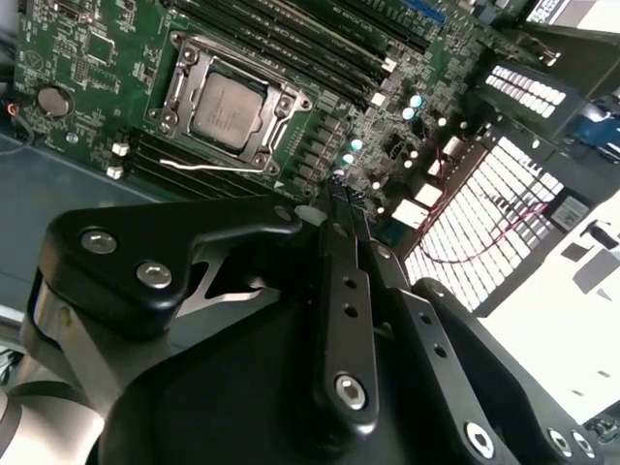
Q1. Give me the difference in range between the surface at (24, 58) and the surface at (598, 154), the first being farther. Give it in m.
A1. 0.097 meters

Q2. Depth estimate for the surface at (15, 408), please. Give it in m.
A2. 0.302 meters

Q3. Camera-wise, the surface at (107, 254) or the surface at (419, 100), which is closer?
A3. the surface at (107, 254)

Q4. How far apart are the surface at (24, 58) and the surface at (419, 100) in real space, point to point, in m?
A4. 0.270 meters

